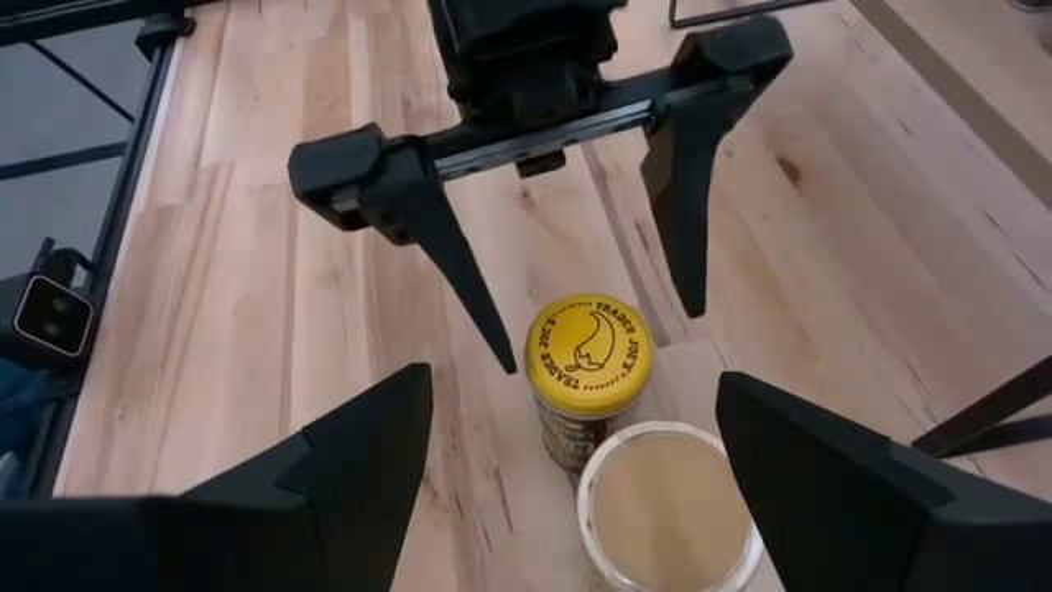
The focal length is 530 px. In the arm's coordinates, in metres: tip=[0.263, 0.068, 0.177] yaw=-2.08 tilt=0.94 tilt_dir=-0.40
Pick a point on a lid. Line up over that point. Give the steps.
Lid: at (589, 351)
Going straight down, the gripper lands at: (593, 482)
Error right in the image: about 0.002 m
Error up in the image: about 0.048 m
Image right, in the arm's axes = (cos(yaw), sin(yaw)) = (cos(-2.08), sin(-2.08)) = (-0.487, -0.873)
Image up, in the arm's axes = (-sin(yaw), cos(yaw)) = (0.873, -0.487)
Move = error right * image right + error up * image up = 0.002 * (-0.487, -0.873) + 0.048 * (0.873, -0.487) = (0.041, -0.025) m
Target = tip + move = (0.263, 0.068) + (0.041, -0.025) = (0.304, 0.043) m
Length of the move = sqrt(0.041^2 + (-0.025)^2) = 0.048 m
Lined up to begin with (within 0.02 m)? 0.048 >= 0.02, so no
